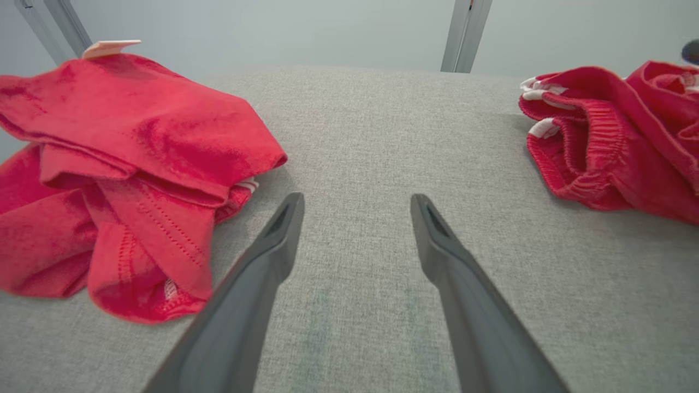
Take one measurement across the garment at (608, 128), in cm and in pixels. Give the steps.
Physical size: about 9.0 cm
Opposite edges: (608, 70), (608, 210)
Apparent size = 210 - 70 = 140 px
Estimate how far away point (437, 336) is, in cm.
13.2
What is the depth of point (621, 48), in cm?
56.0
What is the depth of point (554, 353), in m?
0.126
